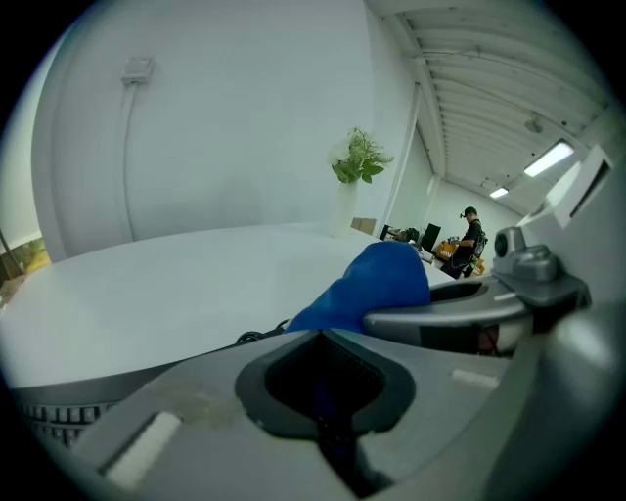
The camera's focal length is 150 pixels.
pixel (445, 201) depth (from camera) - 133.3 inches.
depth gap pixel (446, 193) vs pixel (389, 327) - 128.4 inches.
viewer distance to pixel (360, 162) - 12.7 inches.
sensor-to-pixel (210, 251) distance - 10.2 inches.
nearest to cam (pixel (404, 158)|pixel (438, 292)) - Pixel (438, 292).
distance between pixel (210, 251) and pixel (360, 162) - 15.5 inches.
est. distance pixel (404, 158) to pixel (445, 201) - 142.5 inches.
